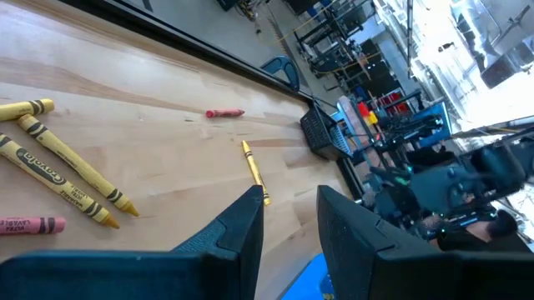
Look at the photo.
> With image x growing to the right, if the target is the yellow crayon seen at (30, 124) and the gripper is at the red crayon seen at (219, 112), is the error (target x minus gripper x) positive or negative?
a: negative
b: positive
a
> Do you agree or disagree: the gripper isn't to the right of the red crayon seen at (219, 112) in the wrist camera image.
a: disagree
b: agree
a
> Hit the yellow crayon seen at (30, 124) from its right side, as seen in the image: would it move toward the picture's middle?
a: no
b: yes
a
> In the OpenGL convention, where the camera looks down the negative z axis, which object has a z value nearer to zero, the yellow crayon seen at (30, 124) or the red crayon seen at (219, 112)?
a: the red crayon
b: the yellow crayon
b
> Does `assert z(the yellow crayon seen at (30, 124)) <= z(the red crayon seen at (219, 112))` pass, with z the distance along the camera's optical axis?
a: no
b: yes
b
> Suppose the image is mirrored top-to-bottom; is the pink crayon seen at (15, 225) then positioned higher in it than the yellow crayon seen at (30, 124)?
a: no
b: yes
b
